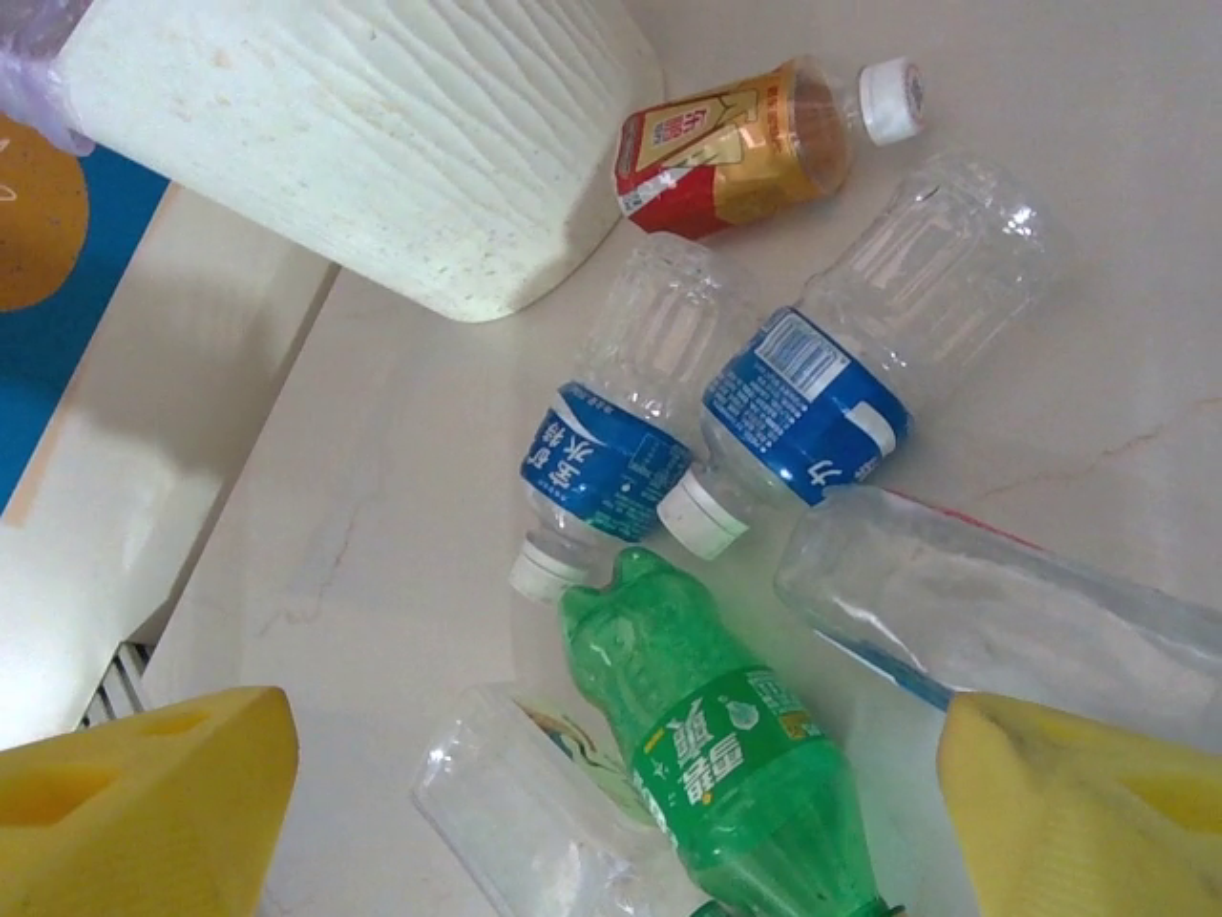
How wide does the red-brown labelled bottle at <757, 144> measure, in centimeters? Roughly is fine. Somewhere near 5 cm.
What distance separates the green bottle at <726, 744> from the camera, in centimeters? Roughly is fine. The camera is 22 cm from the green bottle at <726, 744>.
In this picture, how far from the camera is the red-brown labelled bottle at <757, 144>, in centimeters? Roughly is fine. It's roughly 30 cm from the lens.
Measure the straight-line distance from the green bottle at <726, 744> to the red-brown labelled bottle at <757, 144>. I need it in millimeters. I get 230 mm.
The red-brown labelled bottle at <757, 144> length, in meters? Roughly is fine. Probably 0.13 m.
